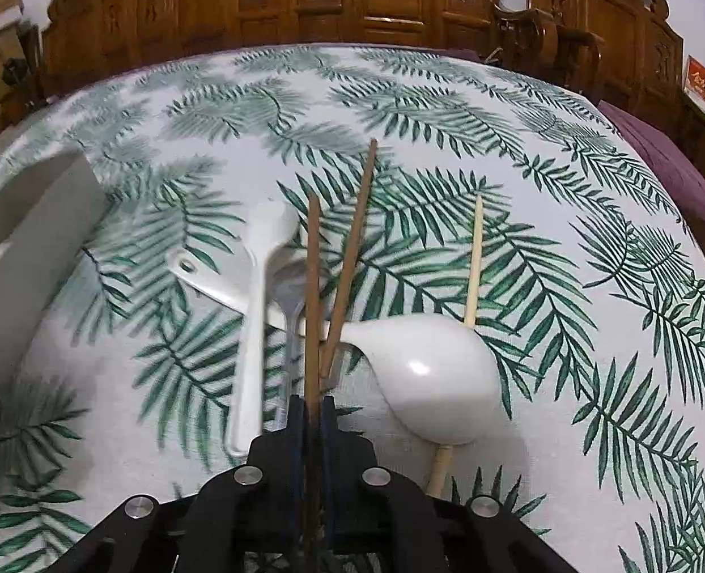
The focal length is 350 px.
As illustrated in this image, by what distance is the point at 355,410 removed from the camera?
13.5cm

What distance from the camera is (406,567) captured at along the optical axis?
0.05 meters

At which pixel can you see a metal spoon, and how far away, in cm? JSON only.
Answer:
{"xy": [291, 302], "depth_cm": 16.5}

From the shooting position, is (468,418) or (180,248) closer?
(468,418)

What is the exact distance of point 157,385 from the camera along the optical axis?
0.14 metres

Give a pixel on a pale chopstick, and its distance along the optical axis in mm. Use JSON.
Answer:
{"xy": [474, 257], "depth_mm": 184}

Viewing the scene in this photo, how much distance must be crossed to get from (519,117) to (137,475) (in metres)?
0.46

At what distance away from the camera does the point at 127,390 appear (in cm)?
13.4

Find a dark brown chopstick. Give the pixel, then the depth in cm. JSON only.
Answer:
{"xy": [312, 279], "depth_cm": 15.7}

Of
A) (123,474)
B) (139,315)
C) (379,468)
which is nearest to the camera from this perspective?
(379,468)

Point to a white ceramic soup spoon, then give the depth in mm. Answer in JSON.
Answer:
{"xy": [432, 376], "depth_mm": 126}

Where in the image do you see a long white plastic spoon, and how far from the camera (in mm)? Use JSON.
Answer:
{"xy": [259, 291], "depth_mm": 156}

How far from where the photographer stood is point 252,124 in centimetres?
29.9

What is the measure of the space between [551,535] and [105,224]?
12.90 inches

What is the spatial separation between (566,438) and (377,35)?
1235mm

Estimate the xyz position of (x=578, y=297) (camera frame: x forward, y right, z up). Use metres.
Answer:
(0.175, 0.134, -0.003)

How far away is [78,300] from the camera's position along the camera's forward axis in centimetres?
16.7

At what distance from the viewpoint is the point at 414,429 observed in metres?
0.12

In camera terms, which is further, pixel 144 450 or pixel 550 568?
pixel 144 450

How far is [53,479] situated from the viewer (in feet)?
0.33

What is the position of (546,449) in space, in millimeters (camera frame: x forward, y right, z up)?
(123, 86, -67)

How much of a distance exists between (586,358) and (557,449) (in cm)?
5.4
